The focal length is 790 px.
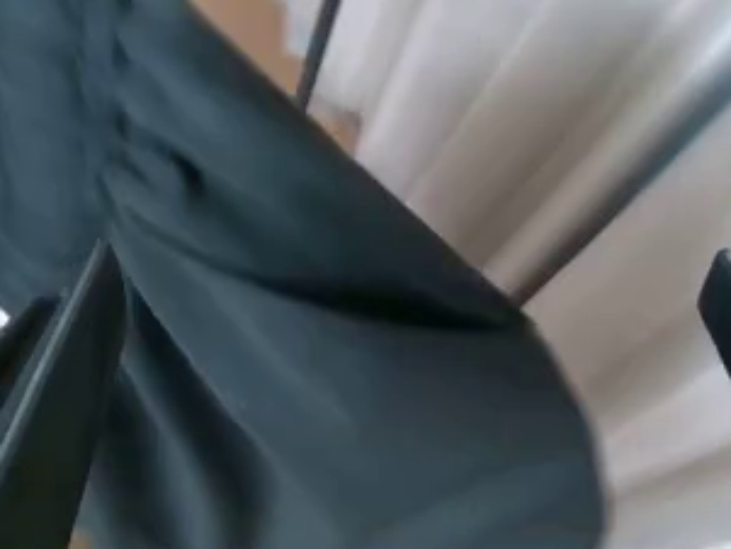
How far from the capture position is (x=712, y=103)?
0.76 m

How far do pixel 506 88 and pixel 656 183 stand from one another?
26.4 cm

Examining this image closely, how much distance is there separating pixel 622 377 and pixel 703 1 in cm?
48.4

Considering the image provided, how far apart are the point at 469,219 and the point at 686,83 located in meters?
0.53

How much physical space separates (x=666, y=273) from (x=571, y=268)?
11.6 cm

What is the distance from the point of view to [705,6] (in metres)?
0.75

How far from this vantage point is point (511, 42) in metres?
0.97

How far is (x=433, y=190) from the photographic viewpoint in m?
1.24

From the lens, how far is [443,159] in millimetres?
1176

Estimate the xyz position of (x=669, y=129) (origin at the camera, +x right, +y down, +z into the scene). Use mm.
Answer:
(310, -147, 813)

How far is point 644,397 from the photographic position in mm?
961

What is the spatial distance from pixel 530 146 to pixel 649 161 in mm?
247

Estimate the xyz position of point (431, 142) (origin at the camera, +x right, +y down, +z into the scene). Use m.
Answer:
(0.107, -0.214, 1.295)

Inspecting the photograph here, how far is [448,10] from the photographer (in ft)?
3.66

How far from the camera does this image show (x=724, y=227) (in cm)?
81.3

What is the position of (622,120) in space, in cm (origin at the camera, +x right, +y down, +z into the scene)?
(27.7, -16.5, 85.8)

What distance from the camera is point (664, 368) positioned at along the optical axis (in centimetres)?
93.6
